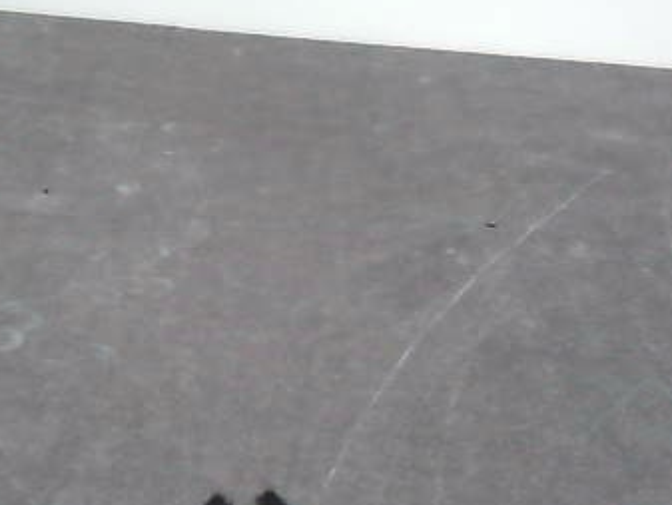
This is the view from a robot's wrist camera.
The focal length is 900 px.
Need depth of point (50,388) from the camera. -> 31.2cm
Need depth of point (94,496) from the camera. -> 27.2cm
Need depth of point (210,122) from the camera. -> 54.3cm
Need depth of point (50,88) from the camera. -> 55.6cm
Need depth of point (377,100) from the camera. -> 61.4cm
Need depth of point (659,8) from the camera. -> 71.5cm
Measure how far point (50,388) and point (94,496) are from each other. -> 5.6cm
